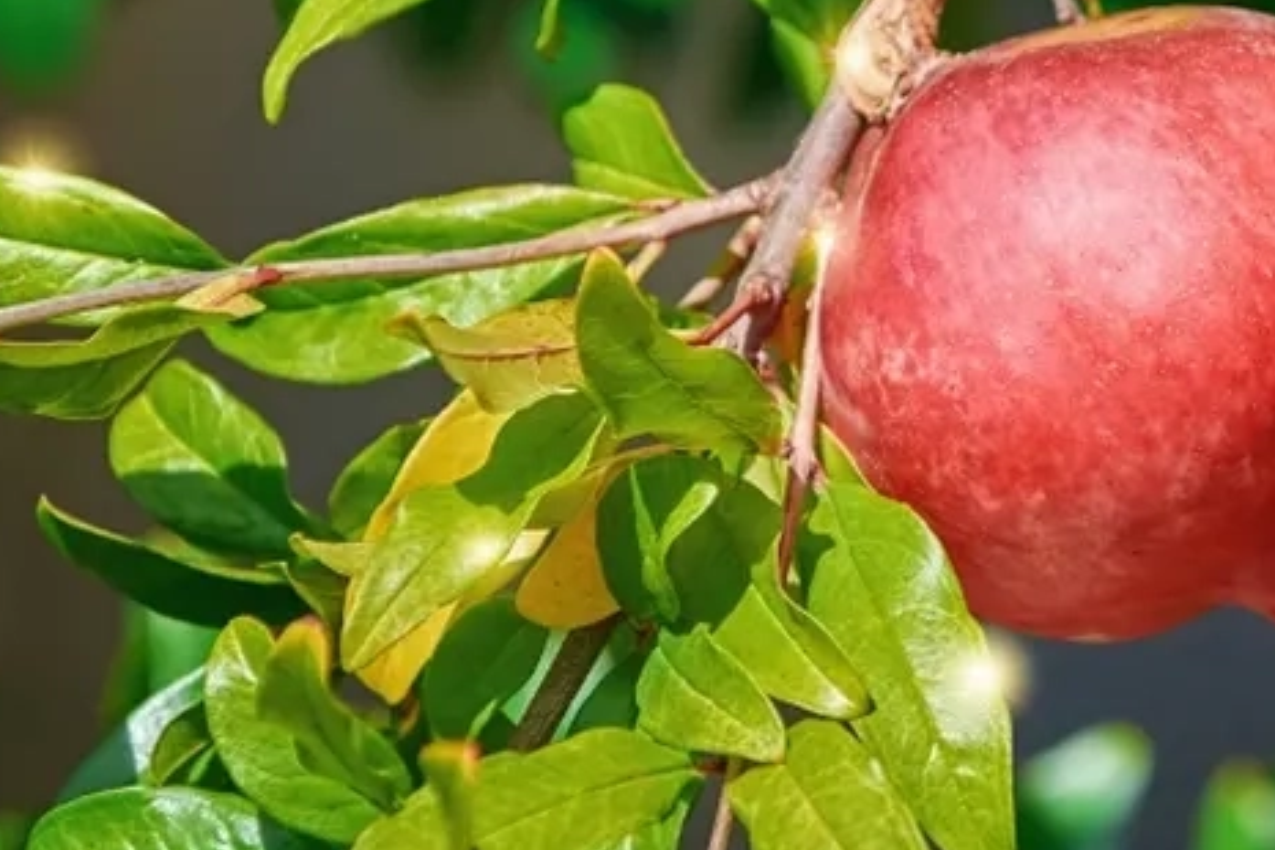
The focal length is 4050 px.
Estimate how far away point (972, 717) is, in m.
0.50
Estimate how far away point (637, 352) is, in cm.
48.7
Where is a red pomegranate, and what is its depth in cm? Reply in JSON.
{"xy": [1161, 327], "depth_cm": 50.1}
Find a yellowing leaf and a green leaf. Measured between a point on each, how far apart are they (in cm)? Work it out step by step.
Yellowing leaf: at (415, 475), depth ~ 52.6 cm
Green leaf: at (374, 302), depth ~ 56.9 cm
Offset across the image ~ 2.6 cm
Depth offset = 56.9 - 52.6 = 4.3 cm
Distance = sqrt(offset across the image**2 + depth offset**2) = sqrt(2.6**2 + 4.3**2) = 5.0 cm
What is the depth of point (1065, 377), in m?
0.50
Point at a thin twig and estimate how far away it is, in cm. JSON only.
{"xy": [390, 267], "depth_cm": 52.3}
